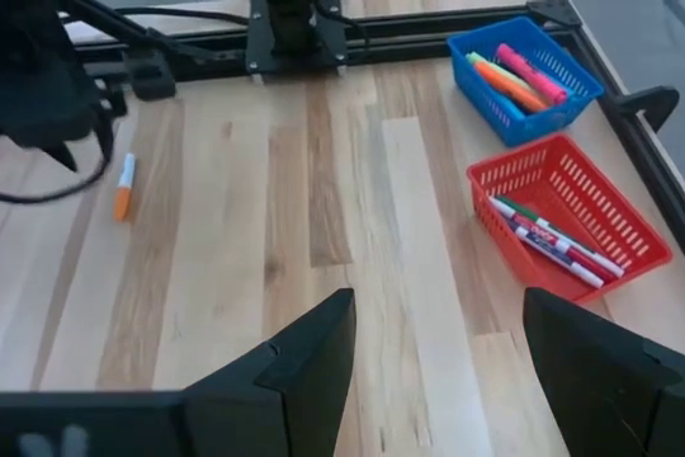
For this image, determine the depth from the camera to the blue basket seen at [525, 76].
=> 19.0 inches, roughly.
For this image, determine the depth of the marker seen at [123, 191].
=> 16.7 inches, roughly.
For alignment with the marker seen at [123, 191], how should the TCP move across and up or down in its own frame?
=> To center the marker seen at [123, 191] on the tool axis, the gripper moves 11.7 inches left and 2.2 inches down.
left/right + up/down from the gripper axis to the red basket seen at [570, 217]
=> Move the gripper 6.3 inches right and 3.0 inches down.
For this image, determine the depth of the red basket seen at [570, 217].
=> 16.2 inches, roughly.
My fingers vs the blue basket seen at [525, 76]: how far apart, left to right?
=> Maybe 5.4 inches right.
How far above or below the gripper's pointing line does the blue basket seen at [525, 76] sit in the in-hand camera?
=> Go 2.2 inches up.
